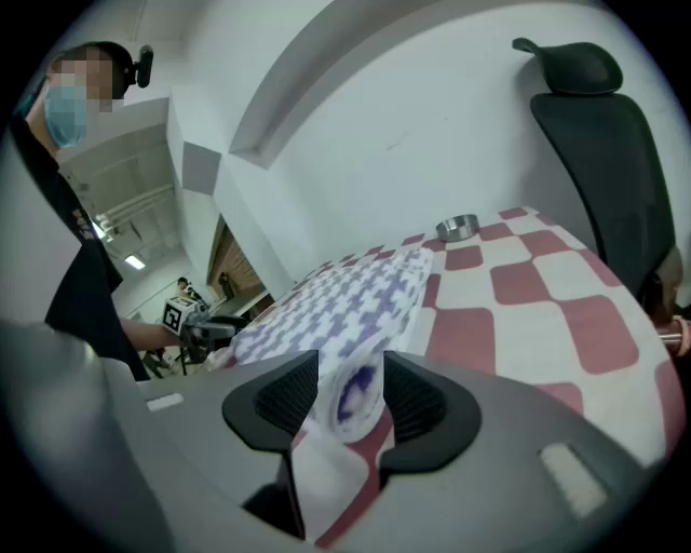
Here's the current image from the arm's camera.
| far object the spot at x=397, y=138 vs the spot at x=465, y=231 | The spot at x=397, y=138 |
| the spot at x=377, y=193 depth from viewpoint | 52.1 centimeters |
| Euclidean distance the spot at x=465, y=231 to the spot at x=397, y=138 | 34.5 centimeters |
| the spot at x=377, y=193 / the spot at x=226, y=235 distance | 175.1 centimeters |
| depth excess of the spot at x=201, y=252 over the spot at x=226, y=235 | 66.1 centimeters |
